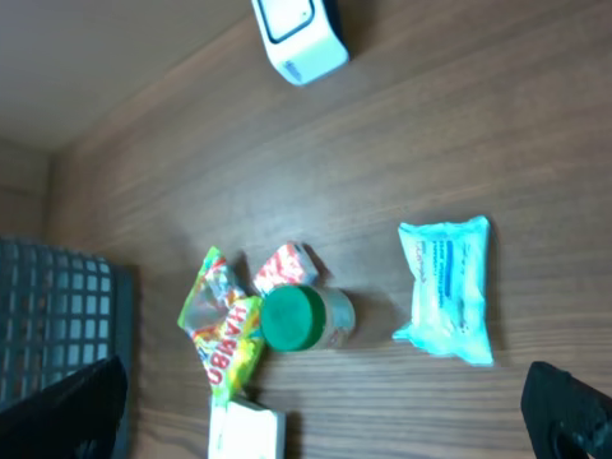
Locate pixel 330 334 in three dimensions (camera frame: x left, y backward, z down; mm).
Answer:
(-24, -400, 102)

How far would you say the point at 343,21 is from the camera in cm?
53.3

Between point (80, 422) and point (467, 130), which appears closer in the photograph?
point (80, 422)

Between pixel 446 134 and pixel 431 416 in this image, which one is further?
pixel 446 134

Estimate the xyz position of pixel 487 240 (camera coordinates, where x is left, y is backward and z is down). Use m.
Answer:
(-0.164, -0.365, 0.010)

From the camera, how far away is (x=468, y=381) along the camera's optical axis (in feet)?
1.189

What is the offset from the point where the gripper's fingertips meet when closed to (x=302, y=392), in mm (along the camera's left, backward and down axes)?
(7, -371, 149)

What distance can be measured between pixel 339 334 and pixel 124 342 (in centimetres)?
41.9

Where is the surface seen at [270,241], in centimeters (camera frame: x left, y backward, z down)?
(4.5, -53.8, 1.6)

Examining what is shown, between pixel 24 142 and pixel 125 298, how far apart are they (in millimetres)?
551

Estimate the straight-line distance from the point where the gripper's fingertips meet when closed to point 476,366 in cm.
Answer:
31.7

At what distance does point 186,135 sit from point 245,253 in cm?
26.0

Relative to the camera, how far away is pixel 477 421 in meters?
0.352

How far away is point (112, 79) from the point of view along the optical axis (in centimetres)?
78.8

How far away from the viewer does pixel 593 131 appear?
13.33 inches

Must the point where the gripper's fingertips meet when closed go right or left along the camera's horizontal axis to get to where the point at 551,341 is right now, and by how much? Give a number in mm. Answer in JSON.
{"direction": "right", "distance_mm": 198}

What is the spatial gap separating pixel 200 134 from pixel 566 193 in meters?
0.530

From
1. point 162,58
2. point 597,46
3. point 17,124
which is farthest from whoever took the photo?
point 17,124

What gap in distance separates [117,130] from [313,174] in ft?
1.720

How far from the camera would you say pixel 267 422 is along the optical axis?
45.8 cm

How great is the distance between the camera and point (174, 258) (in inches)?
25.84

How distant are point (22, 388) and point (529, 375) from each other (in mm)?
623

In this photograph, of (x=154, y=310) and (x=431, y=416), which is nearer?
(x=431, y=416)

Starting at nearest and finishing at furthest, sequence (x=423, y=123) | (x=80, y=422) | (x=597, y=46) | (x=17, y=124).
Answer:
(x=80, y=422) < (x=597, y=46) < (x=423, y=123) < (x=17, y=124)

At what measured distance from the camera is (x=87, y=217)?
0.854 m

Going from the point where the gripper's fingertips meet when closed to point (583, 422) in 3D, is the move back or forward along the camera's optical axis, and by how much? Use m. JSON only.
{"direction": "back", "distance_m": 0.024}

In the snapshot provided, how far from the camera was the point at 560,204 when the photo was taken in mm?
344
